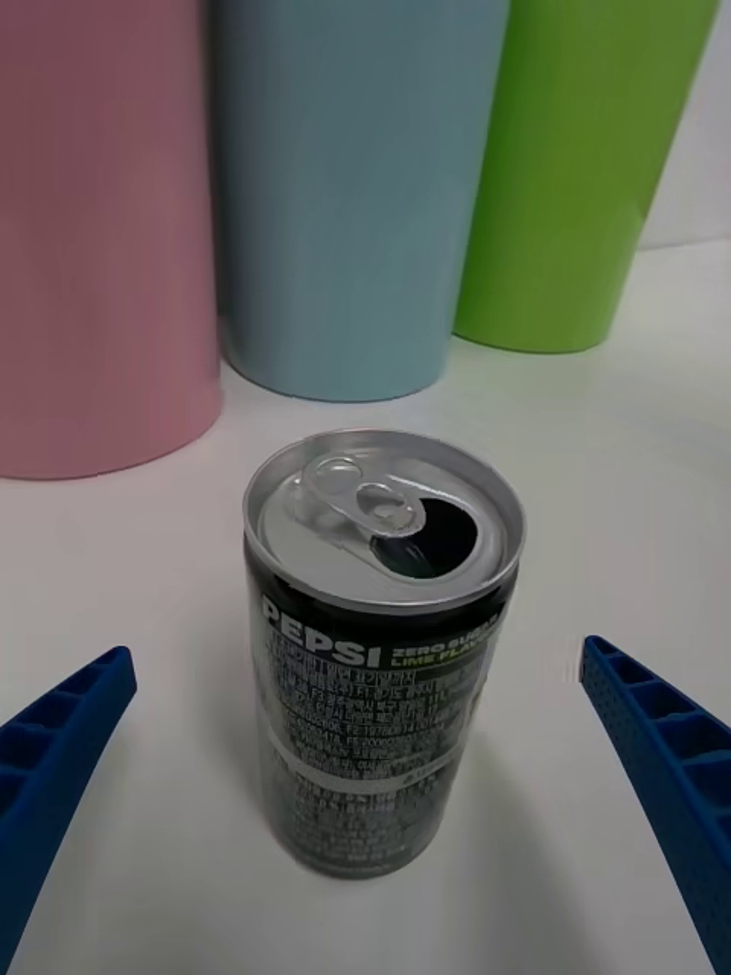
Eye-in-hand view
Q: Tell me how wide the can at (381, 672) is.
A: 48 millimetres.
